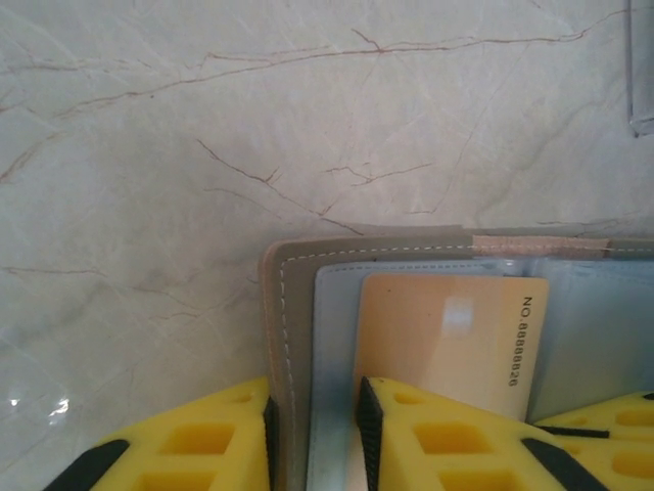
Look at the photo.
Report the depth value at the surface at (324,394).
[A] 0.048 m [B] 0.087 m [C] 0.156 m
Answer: [B]
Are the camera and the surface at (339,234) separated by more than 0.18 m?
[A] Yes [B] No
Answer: [B]
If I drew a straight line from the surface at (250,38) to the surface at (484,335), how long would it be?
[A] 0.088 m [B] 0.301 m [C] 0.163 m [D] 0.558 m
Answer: [A]
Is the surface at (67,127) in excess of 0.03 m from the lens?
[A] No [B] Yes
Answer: [B]
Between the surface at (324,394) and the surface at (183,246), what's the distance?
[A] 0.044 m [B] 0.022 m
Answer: [A]
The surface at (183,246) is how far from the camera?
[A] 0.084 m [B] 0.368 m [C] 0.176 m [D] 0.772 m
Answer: [A]
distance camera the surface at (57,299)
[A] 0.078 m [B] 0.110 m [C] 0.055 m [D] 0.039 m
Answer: [A]
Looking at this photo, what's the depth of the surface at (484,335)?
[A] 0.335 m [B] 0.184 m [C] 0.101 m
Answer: [C]
